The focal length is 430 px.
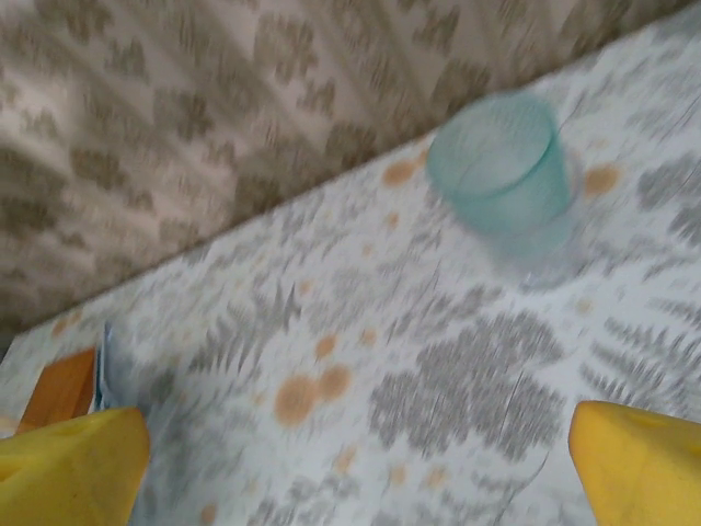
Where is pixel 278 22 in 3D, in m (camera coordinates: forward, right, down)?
(0.410, -0.072, -0.232)

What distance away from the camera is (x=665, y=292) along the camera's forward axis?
285 mm

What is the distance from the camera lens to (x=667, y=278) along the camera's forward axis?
0.29 meters

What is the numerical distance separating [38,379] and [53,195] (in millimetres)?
268

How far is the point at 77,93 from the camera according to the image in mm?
448

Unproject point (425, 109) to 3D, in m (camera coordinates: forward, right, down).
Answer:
(0.490, 0.083, -0.176)

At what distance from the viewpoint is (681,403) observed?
0.25m

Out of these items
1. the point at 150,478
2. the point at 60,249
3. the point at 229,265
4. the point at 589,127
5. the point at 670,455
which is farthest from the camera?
the point at 60,249

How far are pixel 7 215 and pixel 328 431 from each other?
0.53 metres

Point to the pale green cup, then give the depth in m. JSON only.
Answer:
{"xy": [502, 162], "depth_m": 0.257}

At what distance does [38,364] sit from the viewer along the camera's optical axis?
66.9cm

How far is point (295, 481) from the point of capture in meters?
0.34

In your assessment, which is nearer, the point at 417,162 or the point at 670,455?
the point at 670,455

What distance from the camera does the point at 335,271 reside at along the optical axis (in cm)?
45.3

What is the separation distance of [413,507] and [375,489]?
0.106 feet

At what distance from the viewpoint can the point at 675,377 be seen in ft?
0.84

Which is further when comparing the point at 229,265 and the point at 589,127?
the point at 229,265

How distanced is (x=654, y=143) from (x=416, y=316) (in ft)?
0.80
